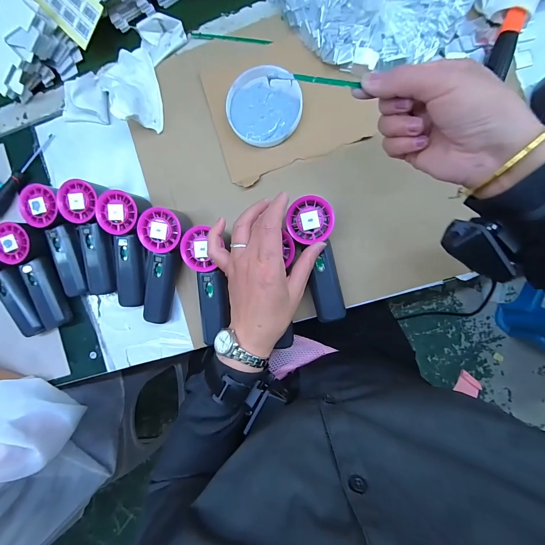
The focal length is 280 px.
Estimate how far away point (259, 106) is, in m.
0.371
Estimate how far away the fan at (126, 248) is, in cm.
39.1
